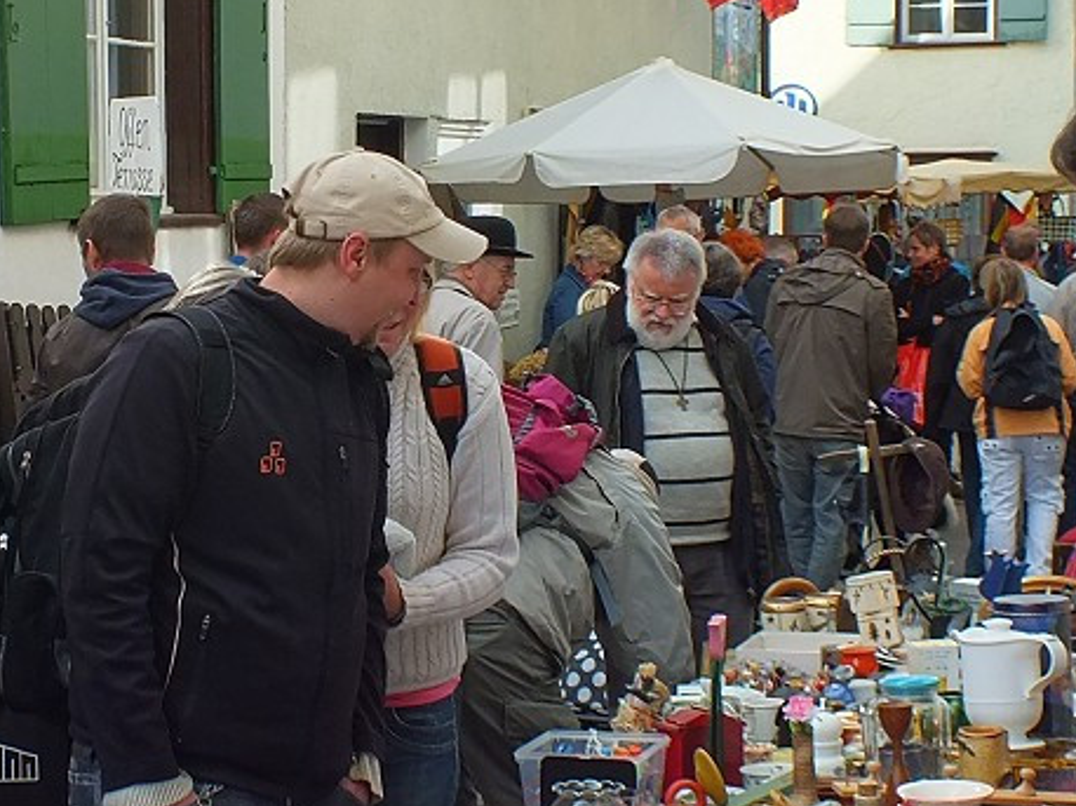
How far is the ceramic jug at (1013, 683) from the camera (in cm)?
431.2
